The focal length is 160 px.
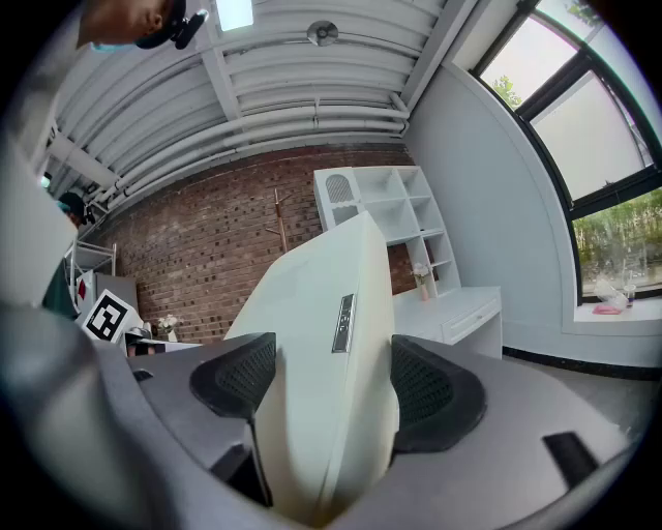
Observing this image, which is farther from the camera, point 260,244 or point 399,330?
point 260,244

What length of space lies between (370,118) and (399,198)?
112.0 centimetres

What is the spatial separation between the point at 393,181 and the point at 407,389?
5.010 feet

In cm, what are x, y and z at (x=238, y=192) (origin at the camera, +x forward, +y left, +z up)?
(136.0, 95.0, 68.4)

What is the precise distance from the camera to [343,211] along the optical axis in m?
1.090

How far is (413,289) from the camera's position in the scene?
1.398 m

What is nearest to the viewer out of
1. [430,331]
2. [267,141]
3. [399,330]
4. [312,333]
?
[312,333]

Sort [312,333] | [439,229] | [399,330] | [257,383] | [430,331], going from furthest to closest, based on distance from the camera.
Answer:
[439,229], [399,330], [430,331], [312,333], [257,383]

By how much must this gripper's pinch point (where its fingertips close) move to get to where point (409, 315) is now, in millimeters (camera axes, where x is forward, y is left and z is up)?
(831, -503, -307)

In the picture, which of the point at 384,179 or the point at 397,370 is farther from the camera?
the point at 384,179

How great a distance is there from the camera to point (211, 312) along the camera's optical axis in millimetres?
1175

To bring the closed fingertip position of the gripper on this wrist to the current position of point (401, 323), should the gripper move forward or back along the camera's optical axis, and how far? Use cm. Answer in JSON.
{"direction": "forward", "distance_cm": 74.5}

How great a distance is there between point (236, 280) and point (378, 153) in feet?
6.636

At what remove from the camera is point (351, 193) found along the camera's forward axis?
111.6 cm

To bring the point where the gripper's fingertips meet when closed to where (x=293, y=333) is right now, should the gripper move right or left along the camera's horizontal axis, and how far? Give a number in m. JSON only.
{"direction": "left", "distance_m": 0.021}

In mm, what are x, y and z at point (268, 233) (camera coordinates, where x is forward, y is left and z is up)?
(1331, 579, 240)

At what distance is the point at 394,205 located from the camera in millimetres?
1276

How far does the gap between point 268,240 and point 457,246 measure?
72.14 inches

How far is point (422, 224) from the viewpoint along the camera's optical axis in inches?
54.88

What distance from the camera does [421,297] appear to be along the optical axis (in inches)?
44.89

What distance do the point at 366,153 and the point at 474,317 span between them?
6.058 feet

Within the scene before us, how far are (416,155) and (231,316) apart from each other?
8.563 feet

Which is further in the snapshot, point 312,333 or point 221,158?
point 221,158

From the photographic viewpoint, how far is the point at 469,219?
45.49 inches

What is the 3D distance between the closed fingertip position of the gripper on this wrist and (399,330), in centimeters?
82.0

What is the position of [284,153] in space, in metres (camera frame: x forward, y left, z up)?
(1.481, 0.527, 1.164)

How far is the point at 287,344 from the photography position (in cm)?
10.0
